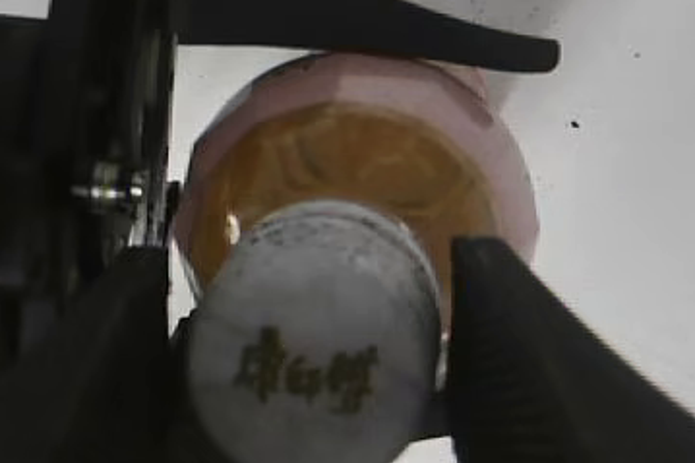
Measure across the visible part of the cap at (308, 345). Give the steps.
Real size ≈ 2.9 cm
Edges: (186, 345), (440, 345)
Size in pixels = 440 - 186 = 254 px
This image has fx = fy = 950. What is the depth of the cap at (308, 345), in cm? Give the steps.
Depth = focal length × real size / size in pixels = 950 × 2.9 / 254 = 10.8 cm
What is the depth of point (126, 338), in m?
0.096
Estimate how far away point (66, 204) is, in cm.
15.2
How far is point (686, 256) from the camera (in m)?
0.319
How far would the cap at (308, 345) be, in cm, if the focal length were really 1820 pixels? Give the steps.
Depth = focal length × real size / size in pixels = 1820 × 2.9 / 254 = 20.8 cm
